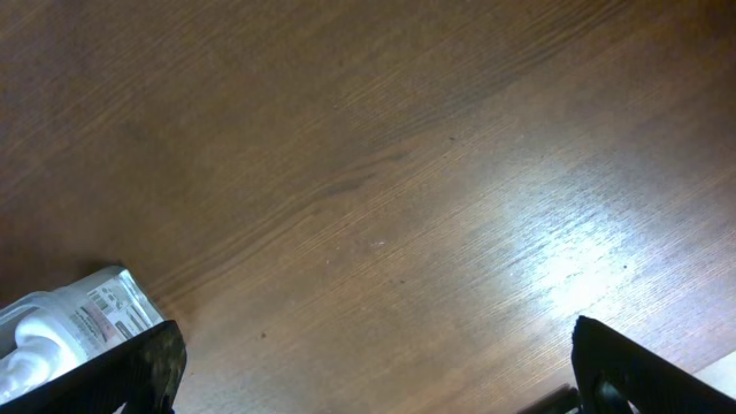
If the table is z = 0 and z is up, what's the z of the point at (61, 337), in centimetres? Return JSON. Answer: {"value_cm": 10.2}
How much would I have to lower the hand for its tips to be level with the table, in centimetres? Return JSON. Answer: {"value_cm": 26.2}
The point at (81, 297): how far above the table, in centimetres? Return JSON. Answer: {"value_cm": 7.1}
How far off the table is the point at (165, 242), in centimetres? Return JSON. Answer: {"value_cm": 0.0}
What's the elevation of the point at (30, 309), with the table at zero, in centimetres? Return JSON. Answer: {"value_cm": 9.5}
